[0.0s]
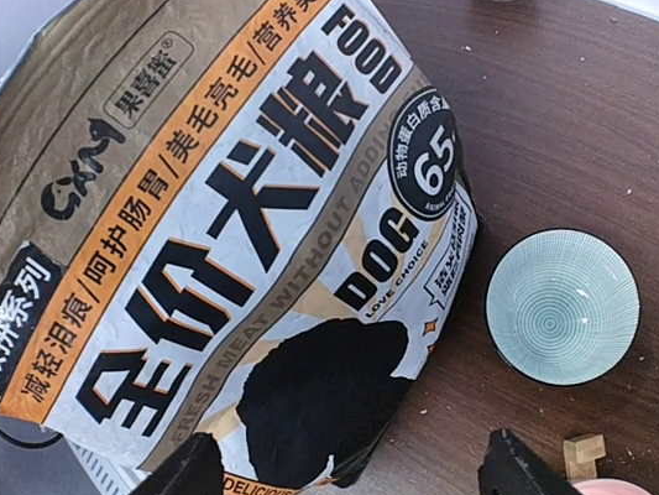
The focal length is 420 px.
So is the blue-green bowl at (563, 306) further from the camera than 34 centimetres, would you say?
no

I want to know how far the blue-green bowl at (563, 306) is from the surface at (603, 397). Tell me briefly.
It's about 8.3 centimetres.

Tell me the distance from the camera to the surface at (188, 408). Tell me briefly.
I'd estimate 16.9 centimetres.

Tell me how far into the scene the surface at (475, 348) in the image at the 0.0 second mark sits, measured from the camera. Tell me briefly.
Roughly 31.2 centimetres.

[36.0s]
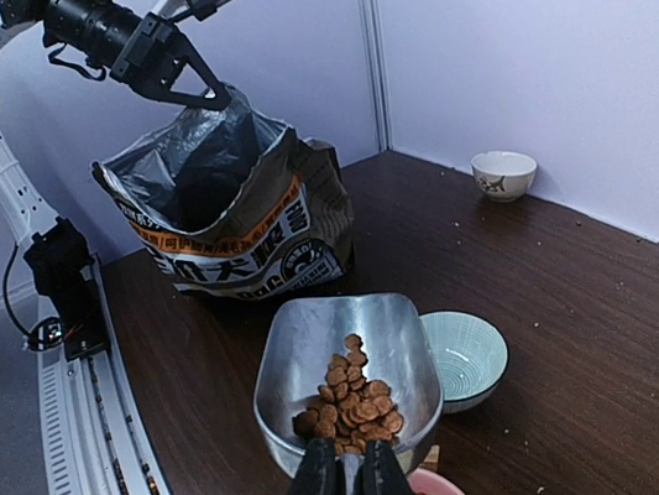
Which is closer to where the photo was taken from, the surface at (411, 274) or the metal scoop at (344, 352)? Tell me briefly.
It looks like the metal scoop at (344, 352) is nearer.

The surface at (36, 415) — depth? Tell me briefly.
Around 40.2 centimetres.

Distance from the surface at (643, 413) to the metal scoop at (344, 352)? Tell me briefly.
I'd say 34.8 centimetres.

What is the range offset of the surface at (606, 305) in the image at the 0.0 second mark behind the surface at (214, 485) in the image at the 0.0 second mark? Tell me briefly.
About 16.7 centimetres.

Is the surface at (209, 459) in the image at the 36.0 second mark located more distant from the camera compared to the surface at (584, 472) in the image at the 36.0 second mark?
yes

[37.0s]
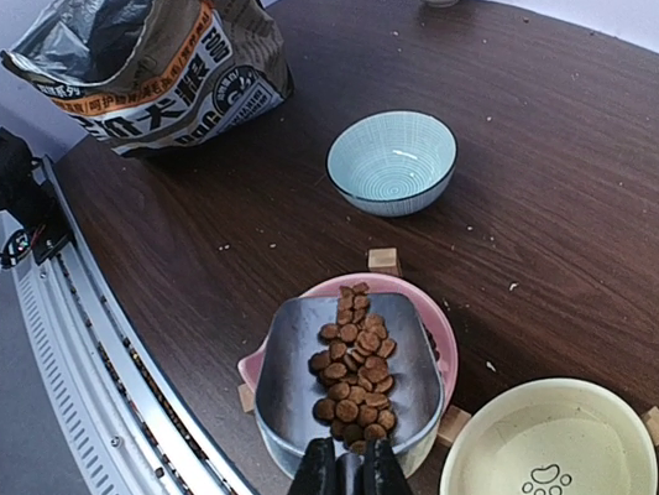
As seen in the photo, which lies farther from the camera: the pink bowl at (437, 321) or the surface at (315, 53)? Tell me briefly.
Farther: the surface at (315, 53)

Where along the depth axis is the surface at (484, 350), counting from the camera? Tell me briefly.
Maybe 28.8 centimetres.

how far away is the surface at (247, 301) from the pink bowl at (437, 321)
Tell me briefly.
Close to 17.8 centimetres.

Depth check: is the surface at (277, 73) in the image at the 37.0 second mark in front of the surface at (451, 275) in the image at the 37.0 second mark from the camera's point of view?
no

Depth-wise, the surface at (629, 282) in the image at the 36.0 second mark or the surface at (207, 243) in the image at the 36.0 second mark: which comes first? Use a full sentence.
The closer one is the surface at (207, 243) in the image at the 36.0 second mark.

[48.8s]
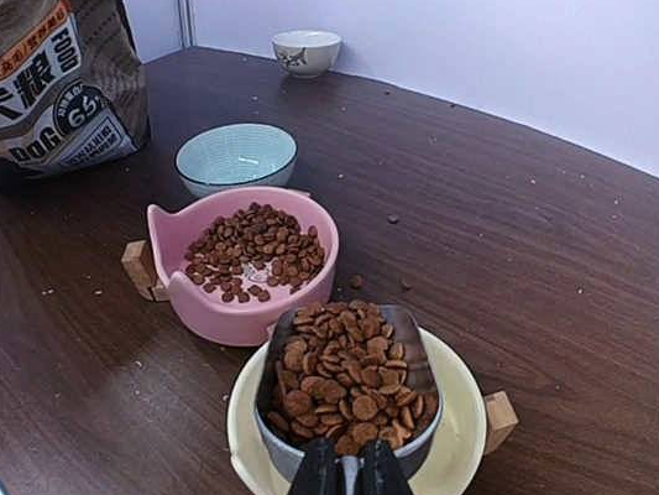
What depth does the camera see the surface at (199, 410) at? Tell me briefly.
The depth is 24.4 centimetres.

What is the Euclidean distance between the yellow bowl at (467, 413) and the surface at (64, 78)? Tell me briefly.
Straight line: 40.4 centimetres.

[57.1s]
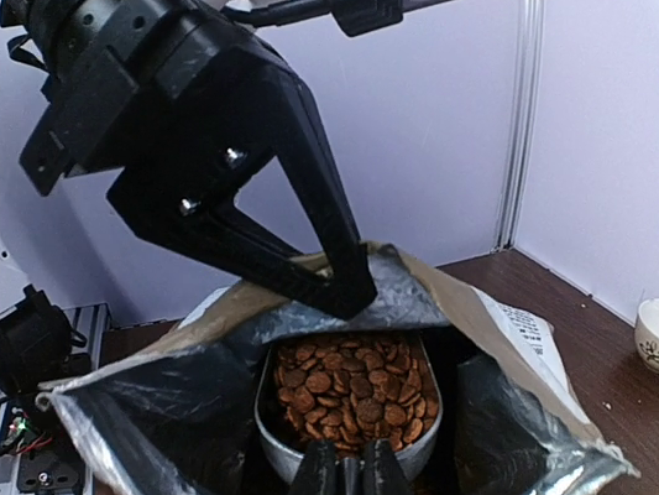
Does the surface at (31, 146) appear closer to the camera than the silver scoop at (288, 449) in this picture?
yes

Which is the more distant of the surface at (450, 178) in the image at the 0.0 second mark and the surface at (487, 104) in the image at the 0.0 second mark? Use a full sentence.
The surface at (487, 104) in the image at the 0.0 second mark is deeper.

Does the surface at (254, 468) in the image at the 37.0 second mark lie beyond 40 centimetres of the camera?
no

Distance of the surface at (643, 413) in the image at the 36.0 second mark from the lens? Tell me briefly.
About 30.1 centimetres.

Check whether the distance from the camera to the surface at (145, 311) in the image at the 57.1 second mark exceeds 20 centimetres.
yes

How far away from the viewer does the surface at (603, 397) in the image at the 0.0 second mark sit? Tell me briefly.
I'd say 25.9 centimetres.

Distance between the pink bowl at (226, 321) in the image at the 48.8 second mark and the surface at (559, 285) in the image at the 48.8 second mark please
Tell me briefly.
Around 27.3 centimetres.

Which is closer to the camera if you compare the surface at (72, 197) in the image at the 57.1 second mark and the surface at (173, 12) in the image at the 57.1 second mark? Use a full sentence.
The surface at (173, 12) in the image at the 57.1 second mark is in front.

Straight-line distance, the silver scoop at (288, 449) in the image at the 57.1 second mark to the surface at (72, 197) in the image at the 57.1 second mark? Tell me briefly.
Approximately 51.3 centimetres.

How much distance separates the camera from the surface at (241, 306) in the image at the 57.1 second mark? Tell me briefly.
Roughly 13.7 centimetres from the viewpoint.

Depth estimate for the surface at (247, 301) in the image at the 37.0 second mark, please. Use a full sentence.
The camera is 36.7 centimetres from the surface at (247, 301) in the image at the 37.0 second mark.

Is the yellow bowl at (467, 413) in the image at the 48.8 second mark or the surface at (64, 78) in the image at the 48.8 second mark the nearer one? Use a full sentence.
It looks like the yellow bowl at (467, 413) in the image at the 48.8 second mark is nearer.

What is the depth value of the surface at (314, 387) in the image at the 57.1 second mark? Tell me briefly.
Somewhere near 13.3 centimetres.

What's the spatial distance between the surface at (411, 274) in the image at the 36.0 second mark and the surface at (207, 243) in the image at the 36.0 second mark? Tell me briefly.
Straight line: 30.2 centimetres.

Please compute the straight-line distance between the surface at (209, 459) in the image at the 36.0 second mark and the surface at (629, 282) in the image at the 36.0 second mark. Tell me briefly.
About 54.4 centimetres, straight-line.

